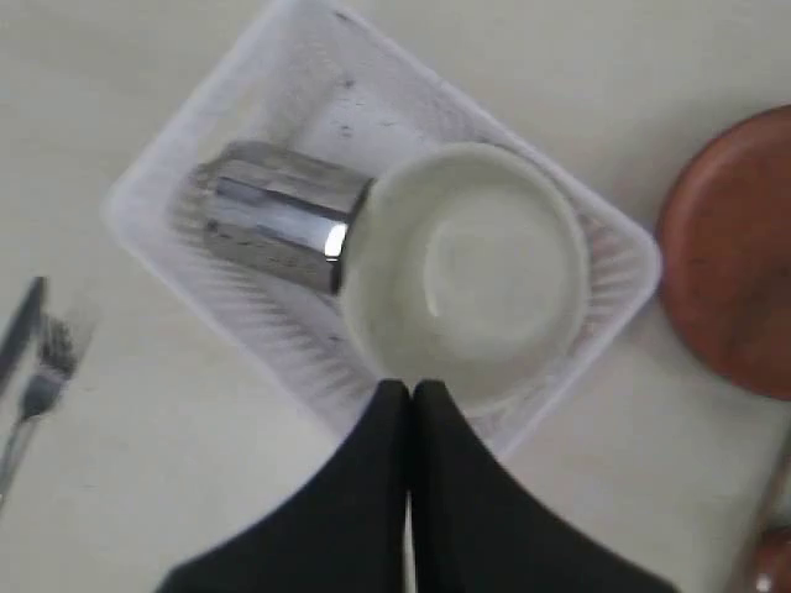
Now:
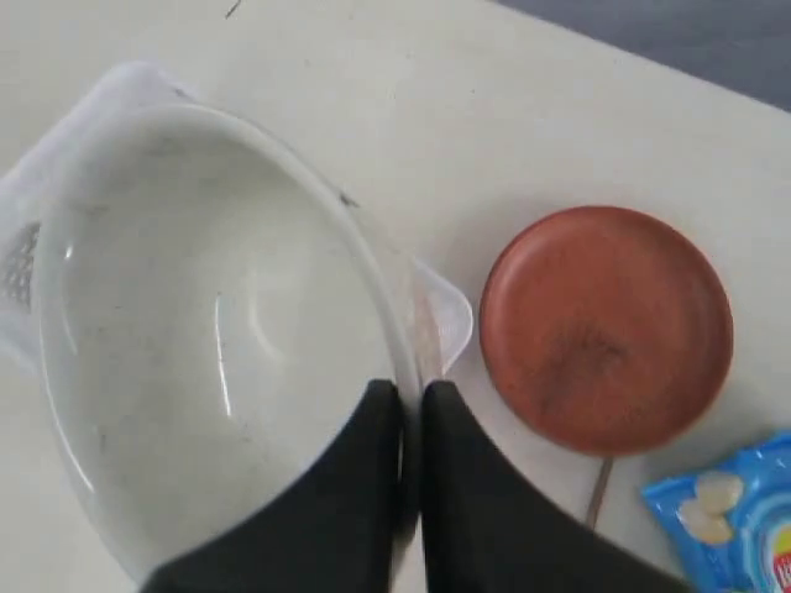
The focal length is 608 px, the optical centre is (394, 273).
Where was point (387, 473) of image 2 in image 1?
on the gripper
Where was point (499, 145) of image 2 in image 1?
[680, 38]
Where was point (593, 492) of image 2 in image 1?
[788, 443]
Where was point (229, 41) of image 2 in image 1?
out of view
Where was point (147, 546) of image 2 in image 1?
hidden
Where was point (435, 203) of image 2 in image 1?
[599, 113]
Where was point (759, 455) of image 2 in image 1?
out of view
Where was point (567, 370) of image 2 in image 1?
[762, 304]
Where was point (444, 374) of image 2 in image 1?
[609, 308]
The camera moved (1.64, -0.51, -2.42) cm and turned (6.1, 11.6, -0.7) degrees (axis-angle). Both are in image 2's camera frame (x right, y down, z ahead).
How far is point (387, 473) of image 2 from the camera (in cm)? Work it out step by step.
In image 1: it moves with the camera, so can't triangulate
Estimated depth: about 8.3 cm
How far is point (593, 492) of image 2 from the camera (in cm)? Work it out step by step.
In image 1: (788, 443)
Lens distortion: small
Corrected for the turn = (788, 443) rotated by (-6.1, -11.6, 0.7) degrees = (639, 498)
Shift in x = 639 - 593 = 46 px
Pixels from centre = 639 - 394 = 245 px
Depth = (focal length * move right - pixels from centre * move ahead) / shift = (608 * 1.64 - 245 * (-2.42)) / 46 = (997.12 - (-592.9)) / 46 = 1590.02 / 46 = 34.6 cm
